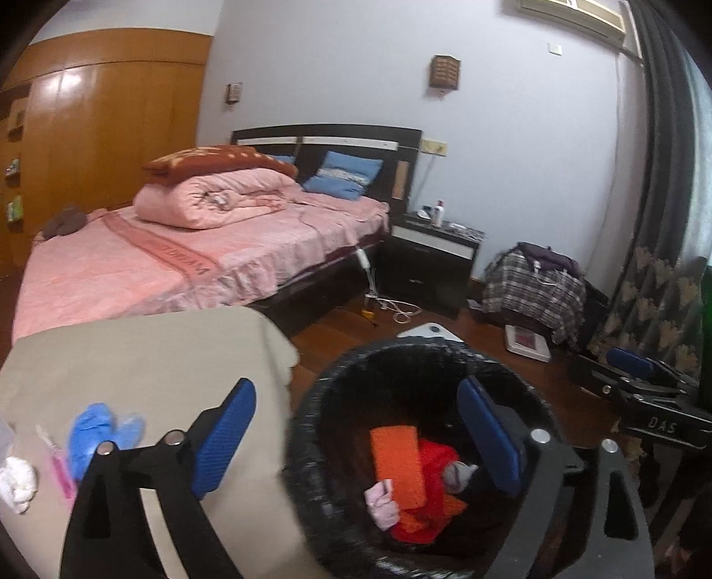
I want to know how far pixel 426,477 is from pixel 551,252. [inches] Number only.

58.0

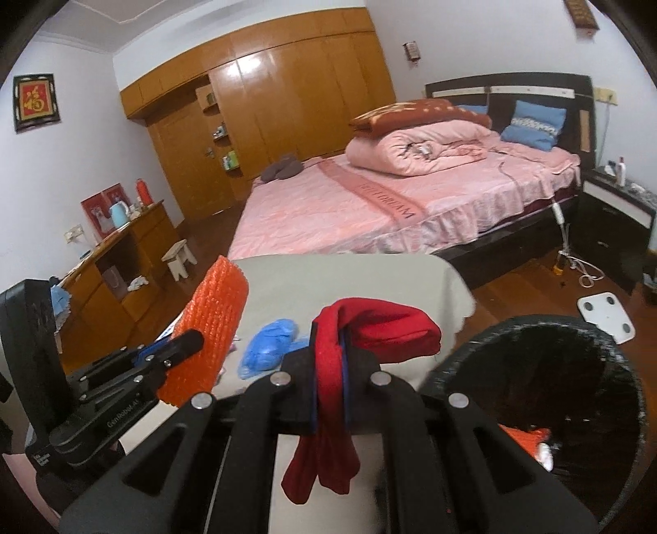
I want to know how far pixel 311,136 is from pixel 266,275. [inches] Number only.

115.3

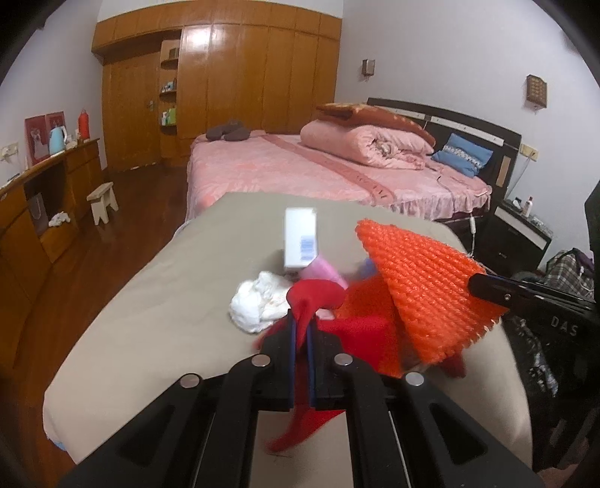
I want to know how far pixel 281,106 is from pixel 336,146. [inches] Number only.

87.5

